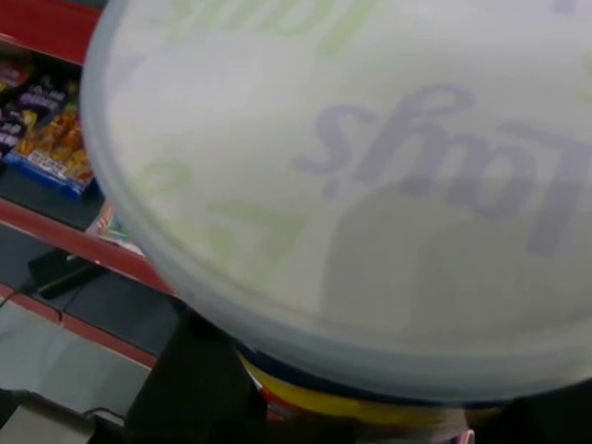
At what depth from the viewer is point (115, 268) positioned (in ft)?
2.395

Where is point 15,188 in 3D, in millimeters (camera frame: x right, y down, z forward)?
(-441, -53, 764)

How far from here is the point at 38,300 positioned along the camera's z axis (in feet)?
3.637

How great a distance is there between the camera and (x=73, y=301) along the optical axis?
110.9cm

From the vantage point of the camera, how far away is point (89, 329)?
3.590ft

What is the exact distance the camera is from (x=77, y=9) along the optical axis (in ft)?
1.062

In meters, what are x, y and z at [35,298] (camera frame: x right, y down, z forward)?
(-0.593, 0.175, 1.108)

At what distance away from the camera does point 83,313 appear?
3.590 feet

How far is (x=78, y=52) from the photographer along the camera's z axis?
337 millimetres

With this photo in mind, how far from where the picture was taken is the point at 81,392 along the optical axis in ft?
3.562

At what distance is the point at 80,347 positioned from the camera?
1131 mm

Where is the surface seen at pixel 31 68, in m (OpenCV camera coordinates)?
(-0.499, -0.290, 0.910)
